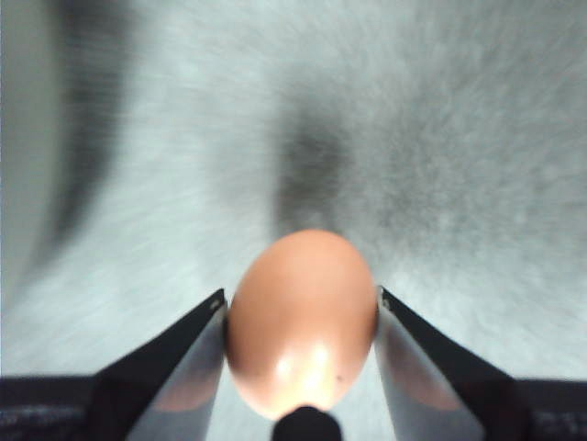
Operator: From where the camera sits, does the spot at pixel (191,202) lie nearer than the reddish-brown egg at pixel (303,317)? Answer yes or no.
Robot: no
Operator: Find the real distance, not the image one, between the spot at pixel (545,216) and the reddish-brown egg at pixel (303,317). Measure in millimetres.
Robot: 94 millimetres
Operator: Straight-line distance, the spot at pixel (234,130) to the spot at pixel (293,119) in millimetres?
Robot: 23 millimetres
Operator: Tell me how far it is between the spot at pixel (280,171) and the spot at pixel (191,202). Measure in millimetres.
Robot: 39 millimetres
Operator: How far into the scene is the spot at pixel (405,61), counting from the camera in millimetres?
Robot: 136 millimetres
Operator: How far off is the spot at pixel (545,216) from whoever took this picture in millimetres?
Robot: 139 millimetres
